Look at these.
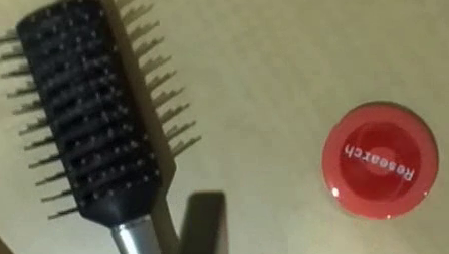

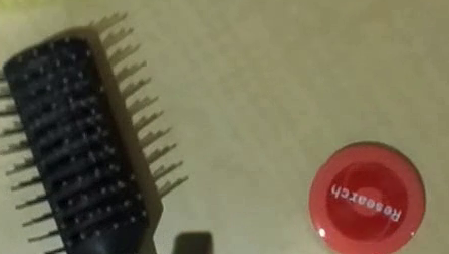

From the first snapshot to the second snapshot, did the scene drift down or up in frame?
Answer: down
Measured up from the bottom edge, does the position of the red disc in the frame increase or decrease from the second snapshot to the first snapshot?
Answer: increase
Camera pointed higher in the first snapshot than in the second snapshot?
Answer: no
